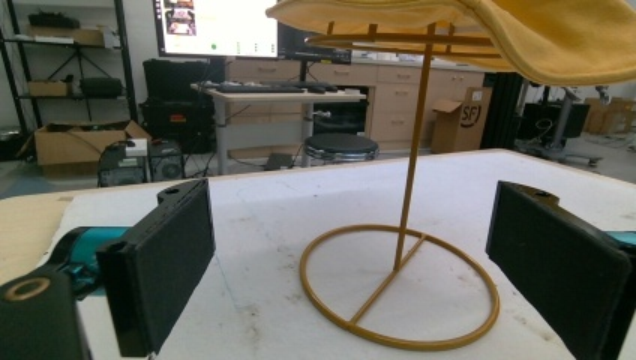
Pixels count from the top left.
Prompt: Depth reading at the surface at column 86, row 326 (mm)? Just the number.
Response: 206

Prompt: Depth reading at the surface at column 537, row 294 (mm)? Just the number.
Response: 80

Prompt: Depth reading at the surface at column 237, row 74 (mm)? Just the number.
Response: 2482

Prompt: Depth reading at the surface at column 120, row 299 (mm)? Just the number.
Response: 61

Prompt: Depth reading at the surface at column 360, row 140 (mm)? Just the number.
Response: 1448

Prompt: Depth reading at the surface at column 546, row 330 (mm)? Just the number.
Response: 224

